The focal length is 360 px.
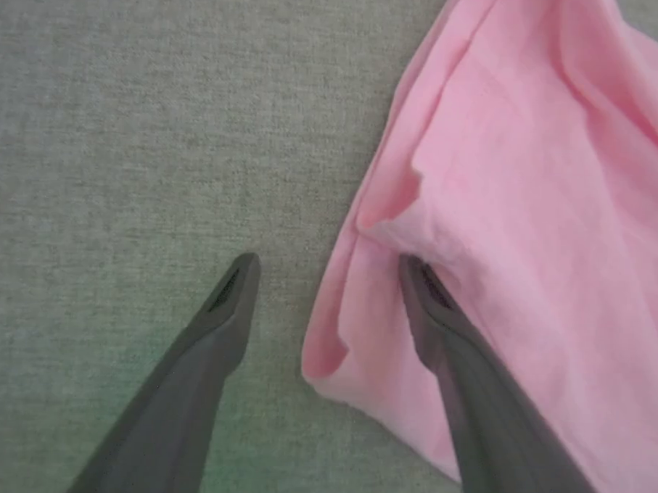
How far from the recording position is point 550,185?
0.121 meters

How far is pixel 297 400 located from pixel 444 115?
96 mm

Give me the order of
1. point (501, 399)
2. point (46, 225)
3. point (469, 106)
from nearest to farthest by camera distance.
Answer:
point (501, 399), point (46, 225), point (469, 106)

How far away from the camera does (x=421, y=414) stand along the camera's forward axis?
10.3cm

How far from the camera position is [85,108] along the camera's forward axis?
0.303ft

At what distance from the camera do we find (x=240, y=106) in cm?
10.0

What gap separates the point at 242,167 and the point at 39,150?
53 millimetres

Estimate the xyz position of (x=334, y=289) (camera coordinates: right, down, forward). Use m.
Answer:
(0.001, 0.012, 0.102)

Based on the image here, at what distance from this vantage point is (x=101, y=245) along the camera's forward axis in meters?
0.090

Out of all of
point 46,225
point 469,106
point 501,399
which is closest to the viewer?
point 501,399

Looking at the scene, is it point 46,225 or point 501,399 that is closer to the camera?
point 501,399

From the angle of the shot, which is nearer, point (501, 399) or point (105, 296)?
point (501, 399)

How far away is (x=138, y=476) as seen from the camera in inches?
2.05

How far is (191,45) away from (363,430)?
0.121 m

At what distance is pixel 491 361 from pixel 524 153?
7.9 cm

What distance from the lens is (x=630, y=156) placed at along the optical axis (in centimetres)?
12.7

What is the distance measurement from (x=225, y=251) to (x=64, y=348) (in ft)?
0.151

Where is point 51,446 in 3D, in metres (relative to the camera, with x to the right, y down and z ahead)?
(-0.068, 0.049, 0.084)

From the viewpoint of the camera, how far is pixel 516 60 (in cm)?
12.3

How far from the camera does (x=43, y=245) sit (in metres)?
0.087

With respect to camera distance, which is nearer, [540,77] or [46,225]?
[46,225]

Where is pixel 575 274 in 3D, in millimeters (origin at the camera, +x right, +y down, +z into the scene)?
(80, 9, 119)

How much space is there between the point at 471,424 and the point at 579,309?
77 mm
